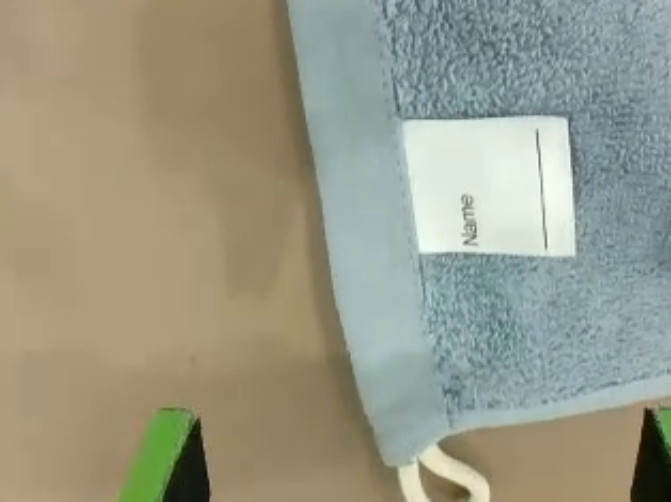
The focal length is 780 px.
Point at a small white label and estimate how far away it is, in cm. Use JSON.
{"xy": [488, 176], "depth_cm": 16.5}
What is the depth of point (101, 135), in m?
0.154
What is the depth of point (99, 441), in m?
0.185
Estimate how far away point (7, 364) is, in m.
0.174
